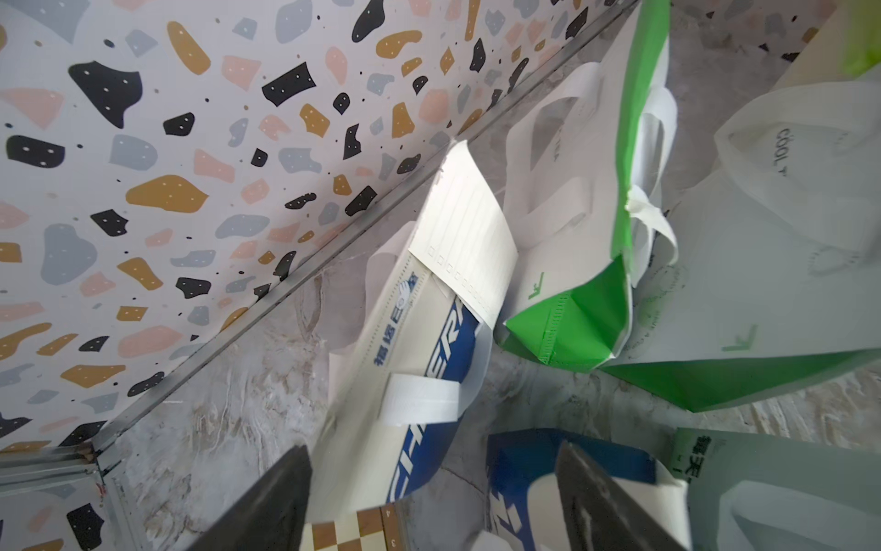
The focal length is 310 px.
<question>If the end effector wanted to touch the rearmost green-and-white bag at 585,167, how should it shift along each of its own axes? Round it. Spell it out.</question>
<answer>right by ten centimetres, up by six centimetres, forward by sixteen centimetres</answer>
